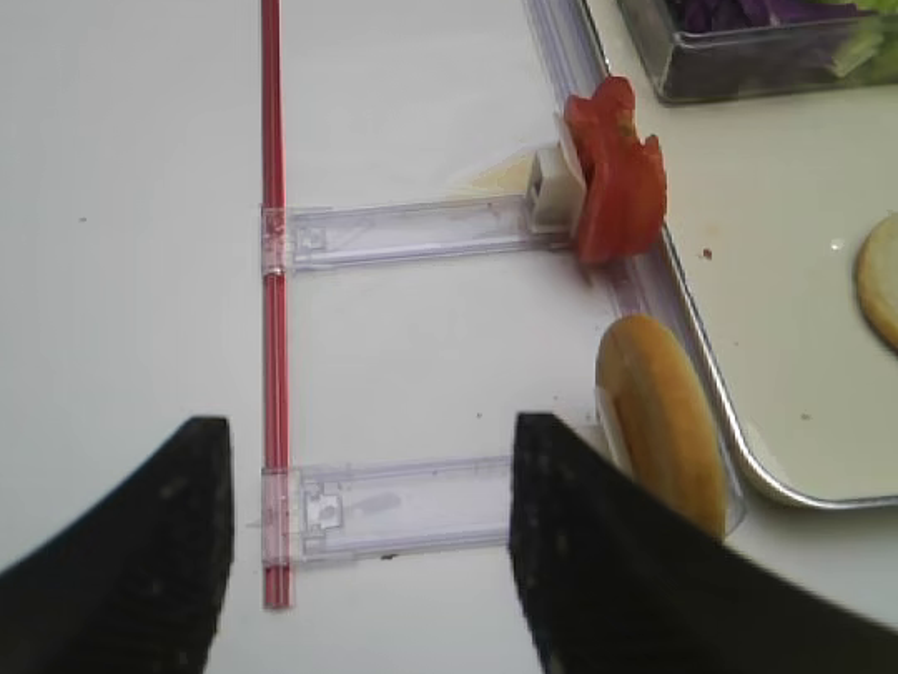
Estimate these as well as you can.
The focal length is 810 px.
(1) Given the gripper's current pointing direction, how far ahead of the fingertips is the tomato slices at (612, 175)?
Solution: Roughly 23.8 centimeters
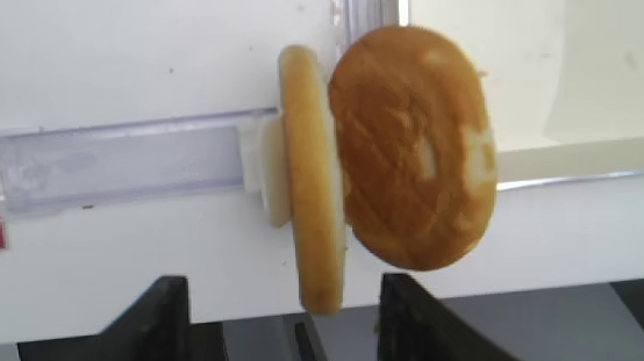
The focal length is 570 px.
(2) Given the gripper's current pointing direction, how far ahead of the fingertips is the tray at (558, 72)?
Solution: Roughly 15.1 centimeters
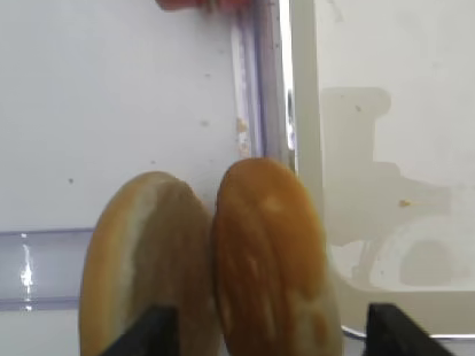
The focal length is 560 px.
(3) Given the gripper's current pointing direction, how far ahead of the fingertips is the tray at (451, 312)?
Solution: Roughly 8.1 centimeters
